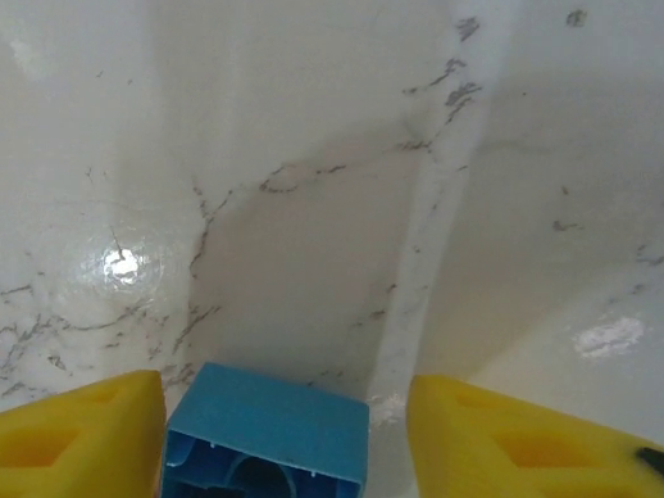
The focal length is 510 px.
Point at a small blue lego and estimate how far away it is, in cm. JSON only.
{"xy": [254, 440], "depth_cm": 7.8}
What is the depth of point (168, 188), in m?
0.095
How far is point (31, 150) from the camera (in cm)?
9.9
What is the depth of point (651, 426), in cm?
8.8
